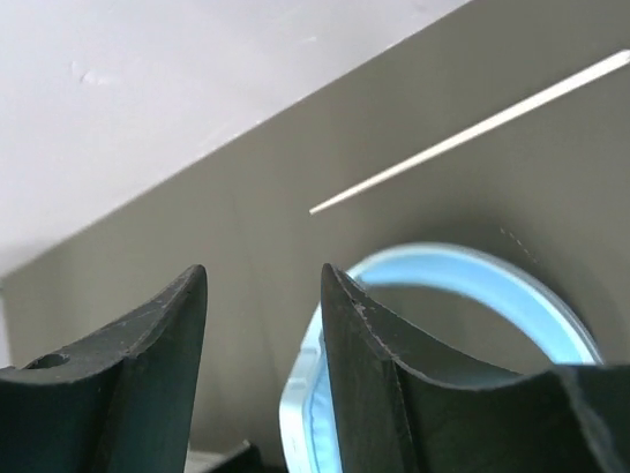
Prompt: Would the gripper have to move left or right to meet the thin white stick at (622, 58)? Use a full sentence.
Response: With respect to the fingers, the thin white stick is located on the right.

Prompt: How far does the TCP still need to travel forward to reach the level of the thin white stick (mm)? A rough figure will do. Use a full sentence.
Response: In the gripper's forward direction, the gap from the tips to the thin white stick measures 143 mm.

